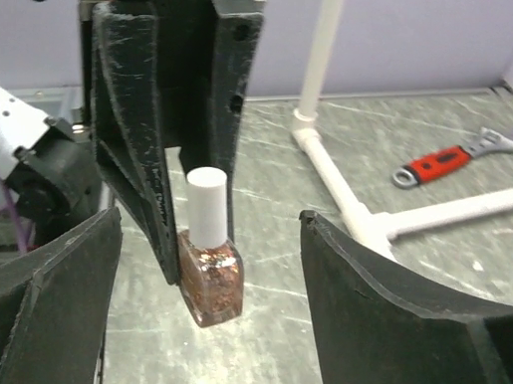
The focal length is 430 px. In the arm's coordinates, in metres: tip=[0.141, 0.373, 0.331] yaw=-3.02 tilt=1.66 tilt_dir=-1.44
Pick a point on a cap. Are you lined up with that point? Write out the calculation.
Cap: at (206, 197)
Spot straight below the gripper: (205, 269)
Offset right in the picture ~ 0.000 m
Offset up in the picture ~ 0.015 m
Picture right, in the arm's axes = (cos(yaw), sin(yaw)) = (cos(-3.02), sin(-3.02)) = (-0.993, -0.121)
Picture up, in the arm's axes = (-sin(yaw), cos(yaw)) = (0.121, -0.993)
Move = offset right * picture right + offset up * picture up = 0.000 * (-0.993, -0.121) + 0.015 * (0.121, -0.993) = (0.002, -0.015) m
Target = tip + move = (0.141, 0.373) + (0.002, -0.015) = (0.143, 0.358) m
Distance to move = sqrt(0.002**2 + (-0.015)**2) = 0.015 m
Lined up (within 0.02 m)? 0.015 < 0.02, so yes
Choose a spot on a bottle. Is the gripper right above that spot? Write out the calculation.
Bottle: at (212, 277)
Spot straight below the gripper: (205, 269)
Offset right in the picture ~ 0.003 m
Offset up in the picture ~ 0.000 m
Picture right, in the arm's axes = (cos(yaw), sin(yaw)) = (cos(-3.02), sin(-3.02)) = (-0.993, -0.121)
Picture up, in the arm's axes = (-sin(yaw), cos(yaw)) = (0.121, -0.993)
Move = offset right * picture right + offset up * picture up = 0.003 * (-0.993, -0.121) + 0.000 * (0.121, -0.993) = (-0.003, 0.000) m
Target = tip + move = (0.141, 0.373) + (-0.003, 0.000) = (0.138, 0.373) m
Distance to move = sqrt((-0.003)**2 + 0.000**2) = 0.003 m
Lined up (within 0.02 m)? 0.003 < 0.02, so yes
